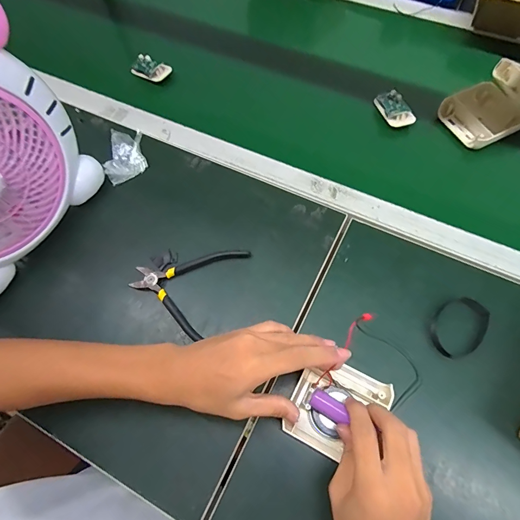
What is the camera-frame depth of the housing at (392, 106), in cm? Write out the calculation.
Edges: (382, 92), (405, 126)
Actual size parallel to the image plane ≈ 6.3 cm
Size in the image = √((405 - 382)² + (126 - 92)²) = 41 px
Focal length ≈ 350 px
Depth = focal length · actual size / size in the image = 350 · 6.3 / 41 = 53.8 cm
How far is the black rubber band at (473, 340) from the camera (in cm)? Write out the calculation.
Edges: (458, 298), (458, 358)
Actual size parallel to the image plane ≈ 6.8 cm
Size in the image = 358 - 298 = 60 px
Depth = focal length · actual size / size in the image = 350 · 6.8 / 60 = 39.7 cm
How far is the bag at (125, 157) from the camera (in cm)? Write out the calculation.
Edges: (114, 129), (114, 186)
Actual size parallel to the image plane ≈ 8.4 cm
Size in the image = 186 - 129 = 57 px
Depth = focal length · actual size / size in the image = 350 · 8.4 / 57 = 51.6 cm
